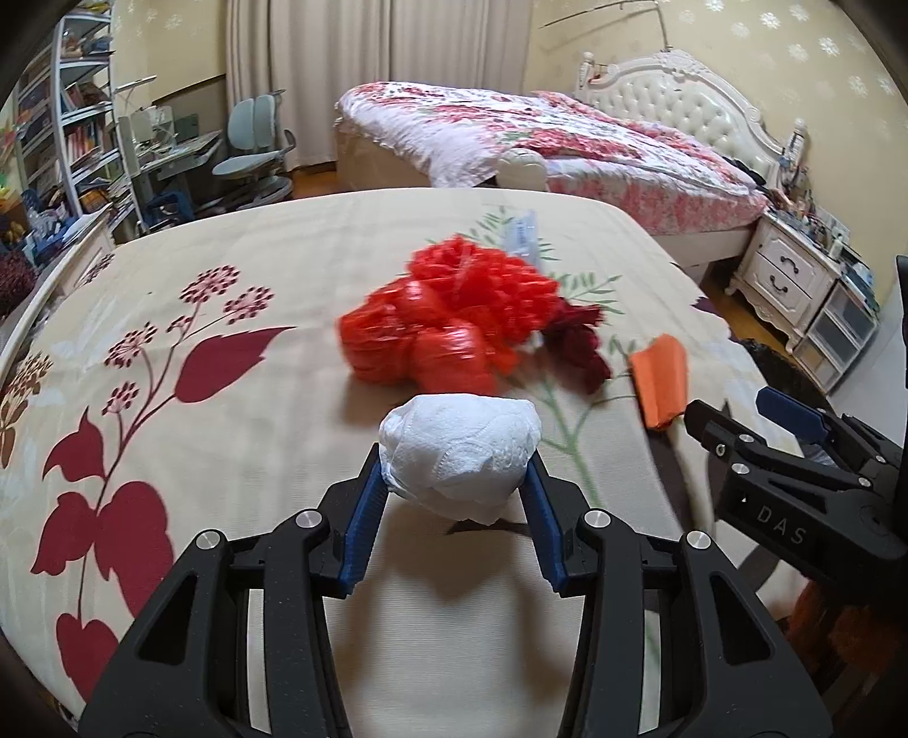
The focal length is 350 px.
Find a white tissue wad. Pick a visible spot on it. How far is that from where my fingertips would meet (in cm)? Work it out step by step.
Where the fingertips would meet: pixel (454, 458), depth: about 13.1 cm
White tissue wad: pixel (455, 455), depth: about 9.1 cm
Forward = object depth - fingertip depth = 9.1 - 13.1 = -4.0 cm
Right of the fingertips: about 0.0 cm
Down from the fingertips: about -1.1 cm
Straight-line distance = sqrt(forward^2 + right^2 + down^2) = sqrt((-4.0)^2 + 0.0^2 + (-1.1)^2) = 4.1 cm
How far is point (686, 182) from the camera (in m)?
0.811
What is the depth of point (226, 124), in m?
1.689
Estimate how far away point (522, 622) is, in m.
0.102
